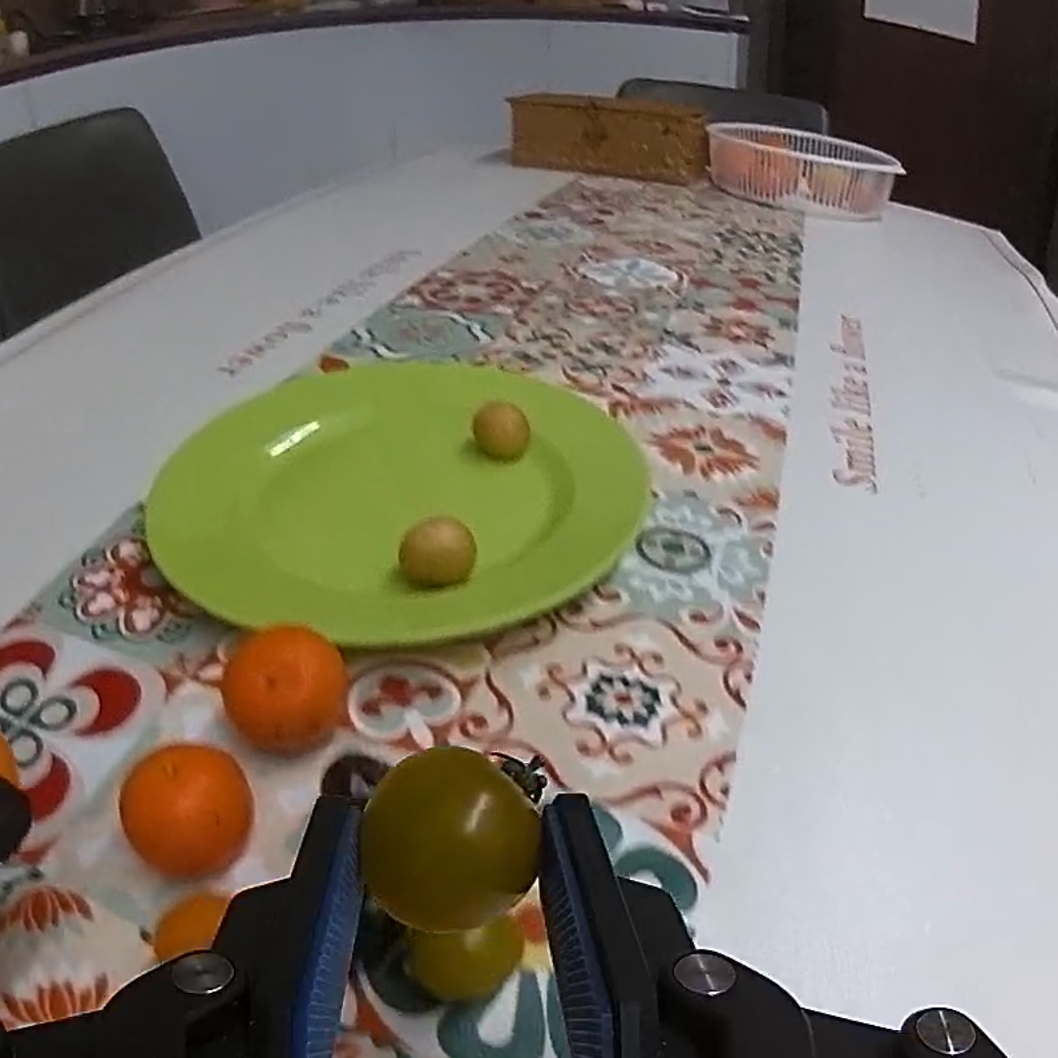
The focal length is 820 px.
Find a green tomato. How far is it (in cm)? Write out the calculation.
Location: (449, 843)
Edge pixels: (383, 779), (509, 906)
Span in the image = sqrt((509 - 383)^2 + (906 - 779)^2) = 179 px
Real span: about 2.6 cm
Depth = focal length * real span / span in the image = 820 * 2.6 / 179 = 11.9 cm
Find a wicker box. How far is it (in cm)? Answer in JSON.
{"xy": [589, 134], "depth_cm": 92.2}
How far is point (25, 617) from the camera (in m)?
0.32
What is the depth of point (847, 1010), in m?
0.18
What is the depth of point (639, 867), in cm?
22.3
